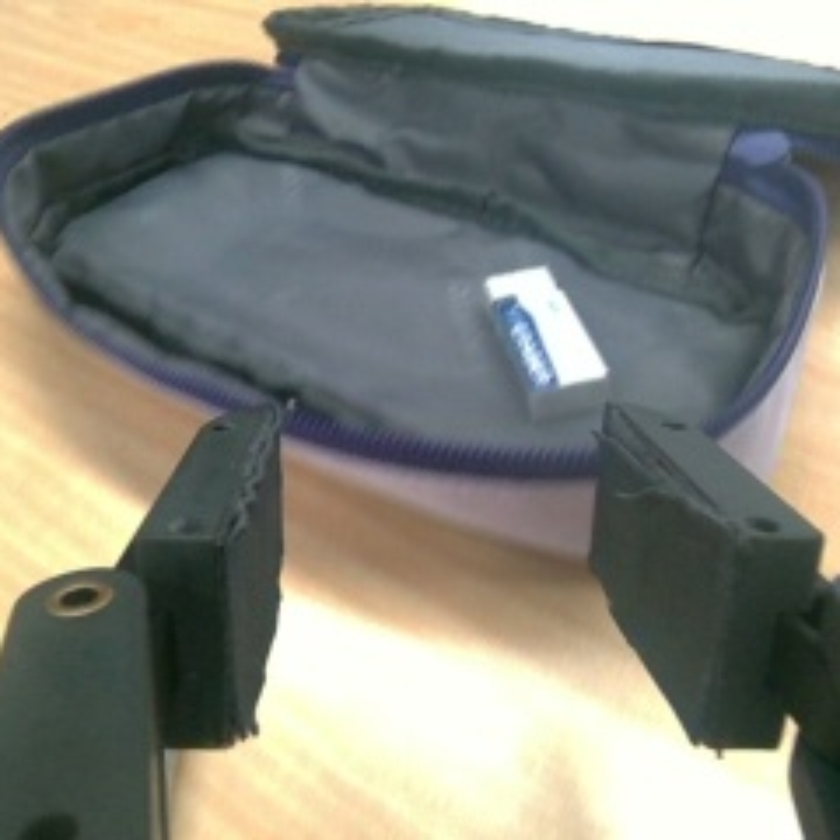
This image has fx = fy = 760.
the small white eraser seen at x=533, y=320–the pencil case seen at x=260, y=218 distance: 10.3 cm
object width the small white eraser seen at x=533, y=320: 1.8 cm
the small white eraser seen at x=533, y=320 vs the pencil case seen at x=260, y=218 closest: the small white eraser
